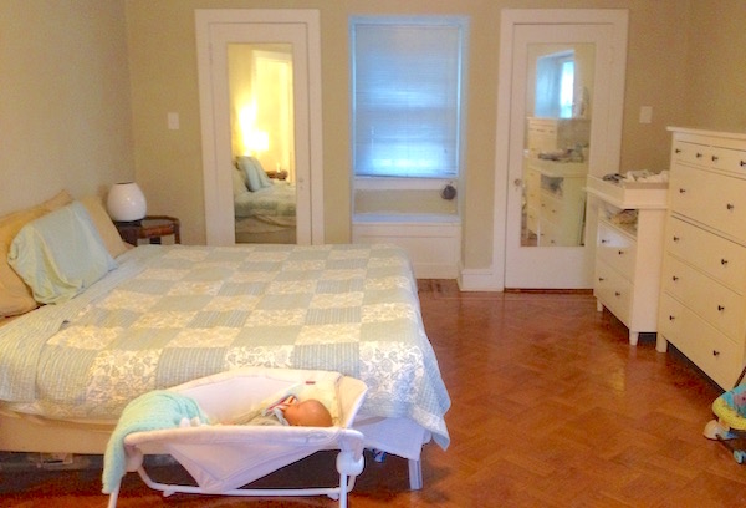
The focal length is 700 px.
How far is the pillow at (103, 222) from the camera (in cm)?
383.4
